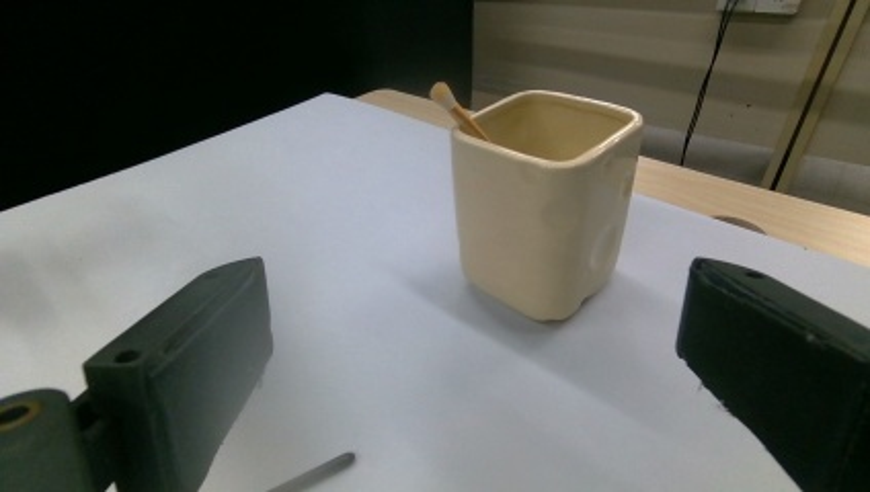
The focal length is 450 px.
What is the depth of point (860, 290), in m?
0.267
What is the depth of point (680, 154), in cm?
141.8
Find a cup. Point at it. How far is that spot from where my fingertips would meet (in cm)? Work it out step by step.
Where the fingertips would meet: at (469, 270), depth ≈ 11.2 cm
Cup: at (544, 199), depth ≈ 21.0 cm
Ahead = object depth - fingertip depth = 21.0 - 11.2 = 9.8 cm
Right of the fingertips ≈ 4.3 cm
Down from the fingertips ≈ -2.7 cm
Total distance = √(ahead² + right² + down²) = √(9.8² + 4.3² + (-2.7)²) = 11.0 cm
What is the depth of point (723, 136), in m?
1.273
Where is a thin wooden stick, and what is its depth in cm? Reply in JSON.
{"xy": [458, 113], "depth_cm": 23.5}
